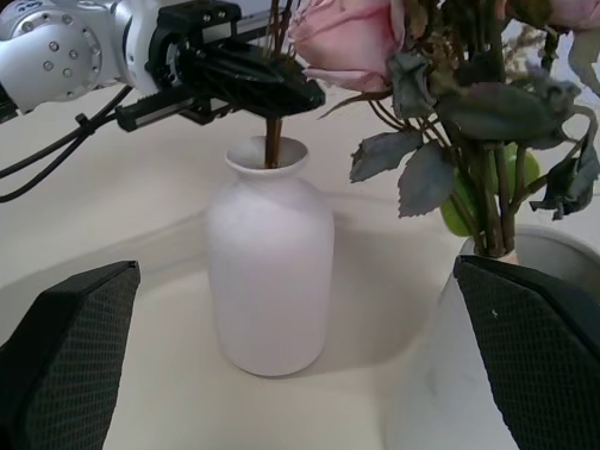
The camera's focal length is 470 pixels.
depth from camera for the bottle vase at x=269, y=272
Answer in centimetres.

25.1 cm

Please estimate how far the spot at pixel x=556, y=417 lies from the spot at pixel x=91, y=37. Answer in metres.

0.281 m

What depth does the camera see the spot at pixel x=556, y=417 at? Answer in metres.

0.071 m

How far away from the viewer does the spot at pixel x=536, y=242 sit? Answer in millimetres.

195 mm

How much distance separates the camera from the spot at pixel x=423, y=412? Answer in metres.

0.220 m

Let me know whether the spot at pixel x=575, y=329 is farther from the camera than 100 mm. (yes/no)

No

